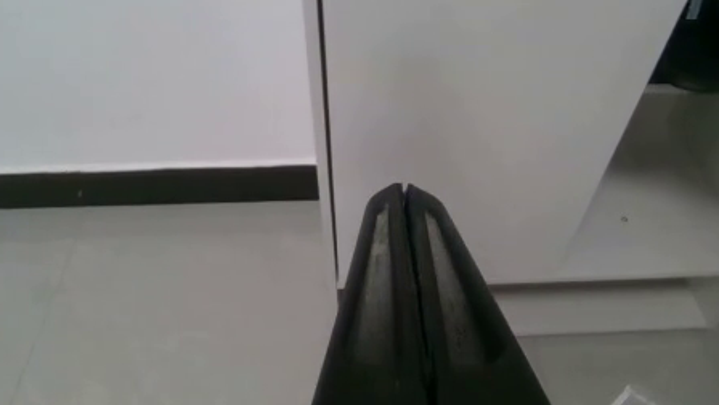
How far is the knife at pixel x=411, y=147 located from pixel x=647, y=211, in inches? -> I don't see a knife.
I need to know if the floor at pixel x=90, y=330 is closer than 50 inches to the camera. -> Yes.
